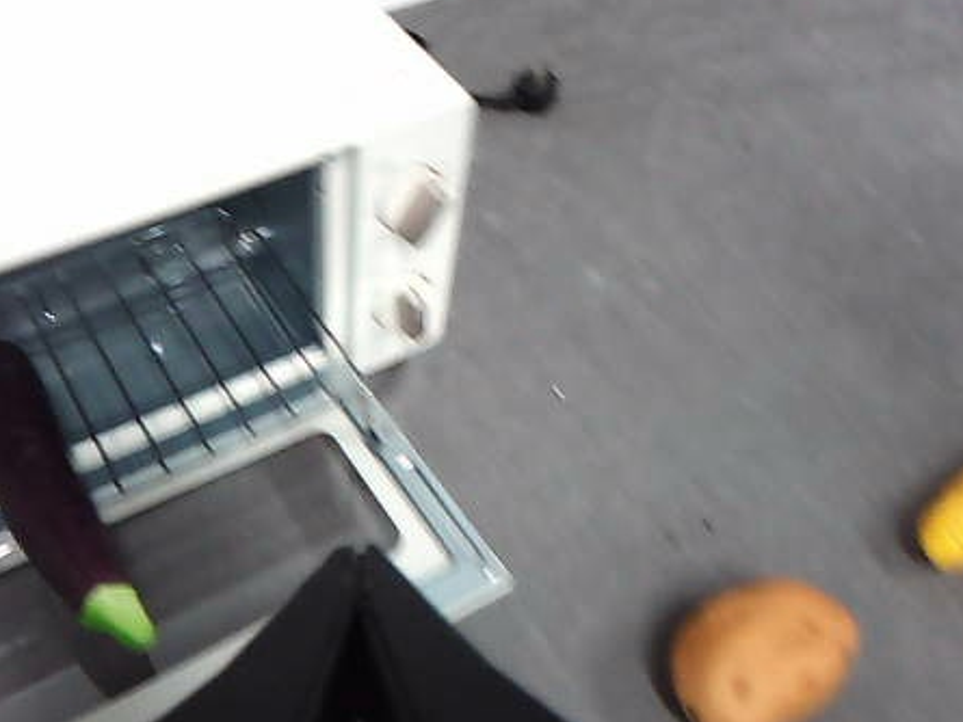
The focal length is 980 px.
range to the brown potato from gripper tips: 15.0 inches
the cream-white toaster oven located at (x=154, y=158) offset from fingertips: Left: 3.5 inches, up: 0.5 inches, forward: 12.7 inches
